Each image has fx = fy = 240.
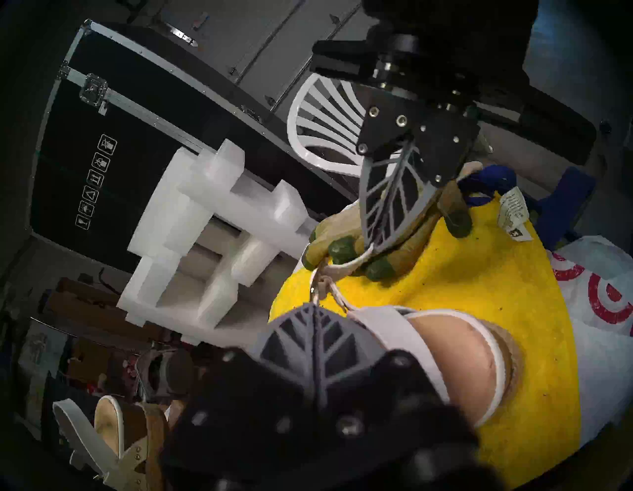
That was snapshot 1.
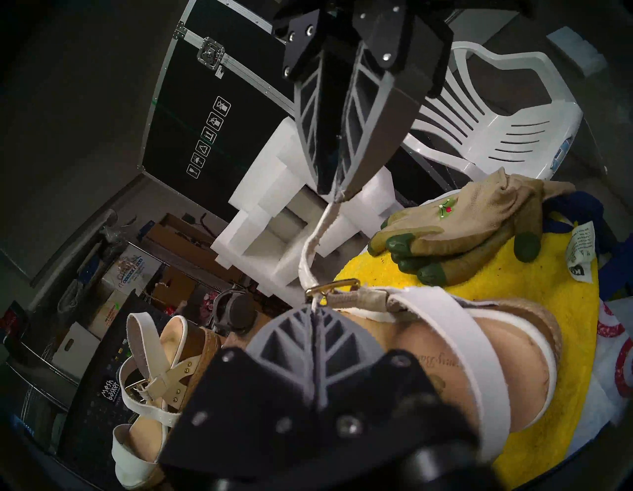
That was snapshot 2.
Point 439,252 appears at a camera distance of 0.204 m.
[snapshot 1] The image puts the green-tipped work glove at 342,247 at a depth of 0.200 m.
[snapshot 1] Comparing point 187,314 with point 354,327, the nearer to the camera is point 354,327.
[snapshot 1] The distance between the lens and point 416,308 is 0.188 m.
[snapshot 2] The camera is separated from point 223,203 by 1.384 m.
